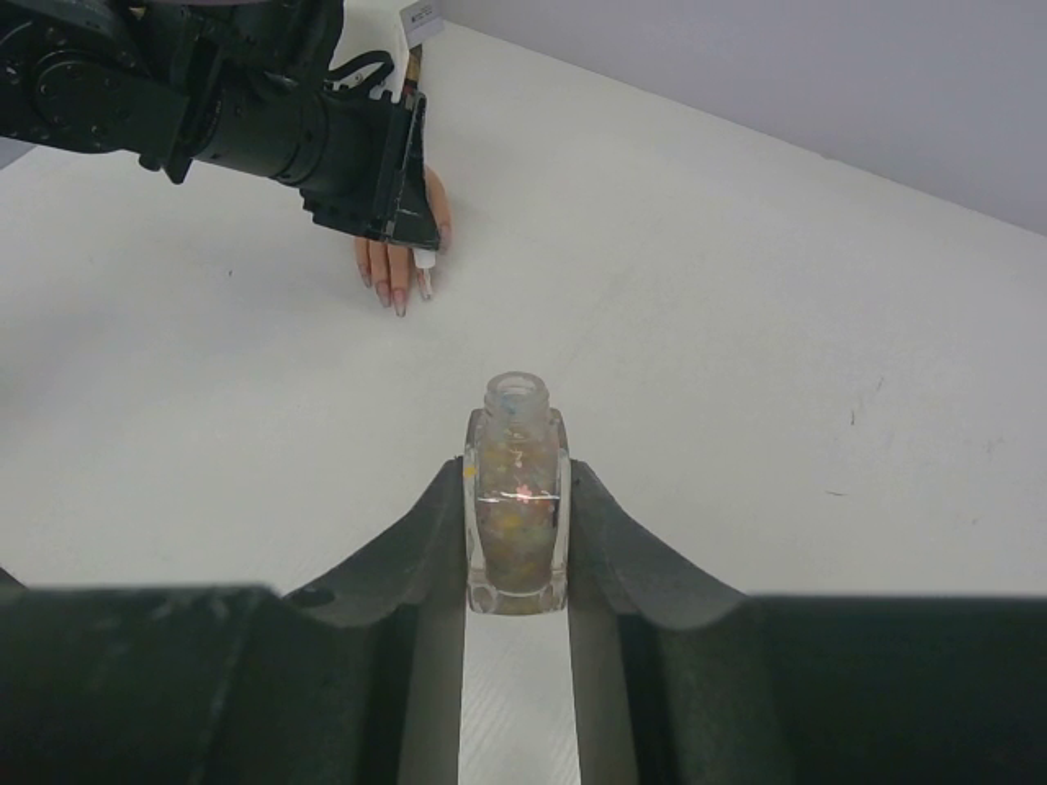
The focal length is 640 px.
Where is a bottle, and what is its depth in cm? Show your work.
Pixel: (517, 462)
Edge pixels: (516, 373), (516, 614)
Span in pixels = 614 - 373 = 241 px
True span ≈ 4.8 cm
Depth = focal length · true span / span in pixels = 640 · 4.8 / 241 = 12.7 cm
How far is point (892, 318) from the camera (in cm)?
53.9
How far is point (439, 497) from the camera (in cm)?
11.8
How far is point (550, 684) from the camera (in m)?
0.390
